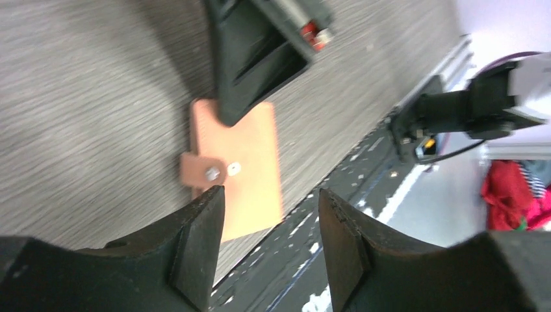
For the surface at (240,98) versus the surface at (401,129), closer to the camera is the surface at (240,98).
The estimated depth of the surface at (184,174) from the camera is 20.6 cm.
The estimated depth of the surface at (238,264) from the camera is 24.8 cm.
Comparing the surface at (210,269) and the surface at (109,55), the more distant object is the surface at (109,55).
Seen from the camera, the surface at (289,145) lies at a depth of 28.3 cm.
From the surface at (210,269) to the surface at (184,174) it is 10.7 cm.
